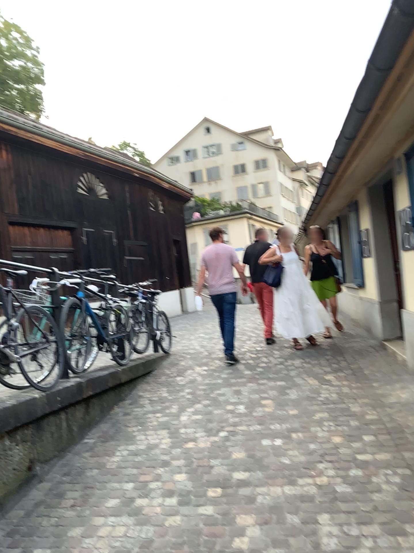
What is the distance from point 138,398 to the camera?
4935 millimetres

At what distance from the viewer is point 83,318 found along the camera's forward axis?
15.3ft

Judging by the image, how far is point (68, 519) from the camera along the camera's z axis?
2742 millimetres

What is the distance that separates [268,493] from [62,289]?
2.52 m

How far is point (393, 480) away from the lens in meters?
2.76

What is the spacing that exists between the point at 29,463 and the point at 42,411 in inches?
14.1

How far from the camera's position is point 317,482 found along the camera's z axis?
9.25 ft

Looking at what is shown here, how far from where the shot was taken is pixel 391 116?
340 centimetres

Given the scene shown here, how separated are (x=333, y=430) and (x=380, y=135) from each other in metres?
2.49

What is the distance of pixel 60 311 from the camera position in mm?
4125

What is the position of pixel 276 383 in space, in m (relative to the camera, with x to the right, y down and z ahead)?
(0.75, 1.14, 4.96)

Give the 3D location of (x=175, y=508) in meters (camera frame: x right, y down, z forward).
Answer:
(-0.19, 1.37, 2.73)

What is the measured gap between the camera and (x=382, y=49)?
2625 millimetres

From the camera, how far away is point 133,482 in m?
3.10

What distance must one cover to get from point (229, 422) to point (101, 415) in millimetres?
1296

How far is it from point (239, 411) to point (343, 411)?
0.92 metres

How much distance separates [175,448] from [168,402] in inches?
44.4

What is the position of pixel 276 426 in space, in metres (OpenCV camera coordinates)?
(0.57, 1.22, 3.78)
